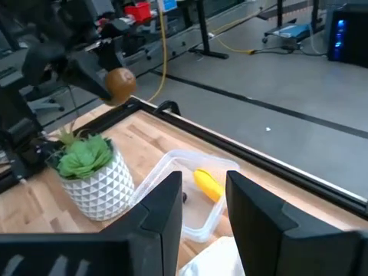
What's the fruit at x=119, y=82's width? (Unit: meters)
0.047 meters

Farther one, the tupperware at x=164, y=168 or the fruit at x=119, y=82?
the tupperware

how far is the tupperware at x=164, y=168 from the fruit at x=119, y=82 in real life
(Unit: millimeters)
218 millimeters

